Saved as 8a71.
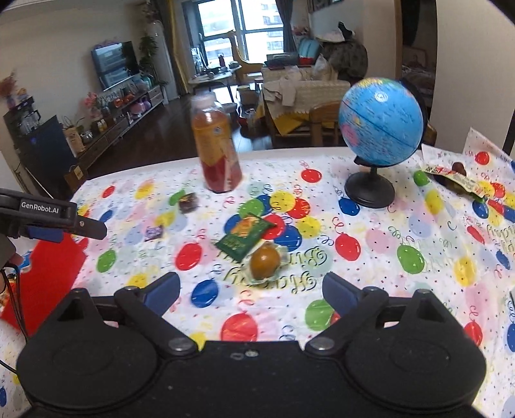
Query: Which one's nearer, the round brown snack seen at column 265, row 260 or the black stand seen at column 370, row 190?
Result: The round brown snack
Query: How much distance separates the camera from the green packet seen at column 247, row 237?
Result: 35.1 centimetres
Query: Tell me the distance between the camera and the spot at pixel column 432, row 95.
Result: 211.8 centimetres
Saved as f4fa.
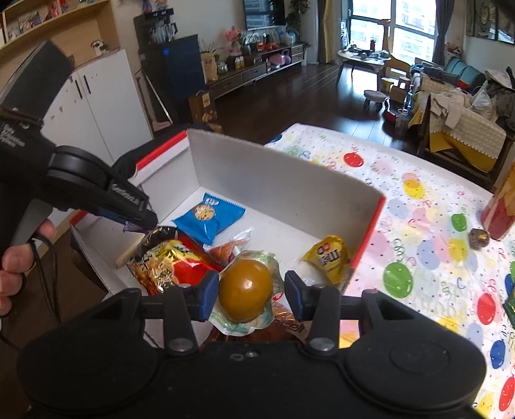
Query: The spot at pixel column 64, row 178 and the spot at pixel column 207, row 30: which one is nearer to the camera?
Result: The spot at pixel column 64, row 178
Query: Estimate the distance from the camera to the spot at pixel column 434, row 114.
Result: 122.6 centimetres
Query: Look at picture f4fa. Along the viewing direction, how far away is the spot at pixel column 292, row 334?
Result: 19.7 centimetres
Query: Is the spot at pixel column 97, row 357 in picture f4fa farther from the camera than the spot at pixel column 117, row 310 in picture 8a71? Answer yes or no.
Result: No
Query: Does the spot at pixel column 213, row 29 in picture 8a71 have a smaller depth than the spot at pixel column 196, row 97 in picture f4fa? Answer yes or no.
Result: No
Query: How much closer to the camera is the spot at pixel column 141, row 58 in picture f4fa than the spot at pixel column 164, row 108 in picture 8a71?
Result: 210.4 centimetres
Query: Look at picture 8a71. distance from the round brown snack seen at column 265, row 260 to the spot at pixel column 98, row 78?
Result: 365.3 centimetres
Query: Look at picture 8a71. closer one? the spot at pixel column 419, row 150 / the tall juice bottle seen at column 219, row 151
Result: The tall juice bottle seen at column 219, row 151
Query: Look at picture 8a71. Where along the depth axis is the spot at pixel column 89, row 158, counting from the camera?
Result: 214.2 centimetres
